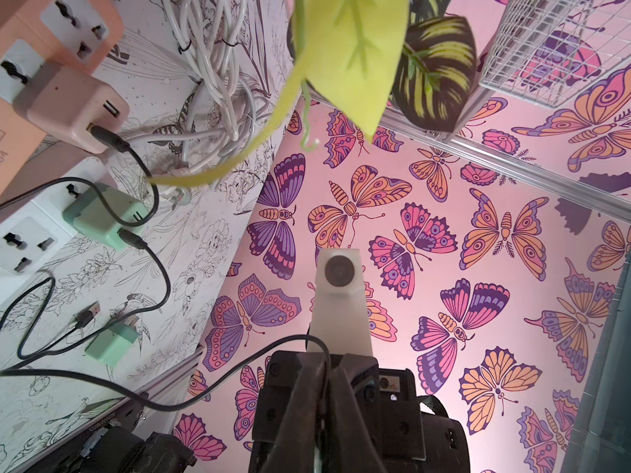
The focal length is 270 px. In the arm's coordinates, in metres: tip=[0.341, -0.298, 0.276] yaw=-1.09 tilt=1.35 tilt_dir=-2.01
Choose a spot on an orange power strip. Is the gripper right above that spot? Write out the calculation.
Orange power strip: at (14, 35)
Spot straight below the gripper: left of the picture
Error right in the picture ≈ 0.094 m
Error up in the picture ≈ -0.025 m
Picture right, in the arm's axes = (cos(yaw), sin(yaw)) = (cos(-1.09), sin(-1.09)) = (0.462, -0.887)
Picture up, in the arm's axes = (-sin(yaw), cos(yaw)) = (0.887, 0.462)
Move = error right × picture right + error up × picture up = 0.094 × (0.462, -0.887) + (-0.025) × (0.887, 0.462) = (0.021, -0.095) m
Goal = tip + move = (0.341, -0.298) + (0.021, -0.095) = (0.362, -0.393) m
Distance to move = √(0.021² + (-0.095)²) = 0.097 m
Lined up (within 0.02 m)? 0.097 ≥ 0.02, so no
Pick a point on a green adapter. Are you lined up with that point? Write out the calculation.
Green adapter: at (85, 214)
Spot straight below the gripper: left of the picture
Error right in the picture ≈ 0.014 m
Error up in the picture ≈ -0.105 m
Picture right, in the arm's axes = (cos(yaw), sin(yaw)) = (cos(-1.09), sin(-1.09)) = (0.462, -0.887)
Picture up, in the arm's axes = (-sin(yaw), cos(yaw)) = (0.887, 0.462)
Move = error right × picture right + error up × picture up = 0.014 × (0.462, -0.887) + (-0.105) × (0.887, 0.462) = (-0.087, -0.061) m
Goal = tip + move = (0.341, -0.298) + (-0.087, -0.061) = (0.254, -0.359) m
Distance to move = √((-0.087)² + (-0.061)²) = 0.106 m
Lined up (within 0.02 m)? 0.106 ≥ 0.02, so no
